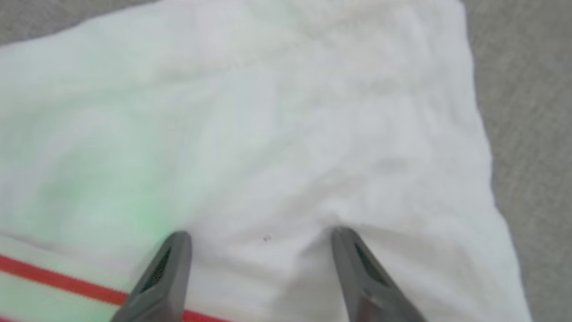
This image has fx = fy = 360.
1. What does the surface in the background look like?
plain grey, slightly speckled
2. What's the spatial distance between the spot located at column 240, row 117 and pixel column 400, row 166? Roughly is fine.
Around 0.05 meters
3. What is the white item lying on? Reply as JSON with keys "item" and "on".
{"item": "white cloth", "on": "grey surface"}
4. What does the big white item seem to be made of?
fabric
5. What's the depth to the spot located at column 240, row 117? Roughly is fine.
Around 0.10 meters
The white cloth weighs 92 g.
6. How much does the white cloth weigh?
92 g
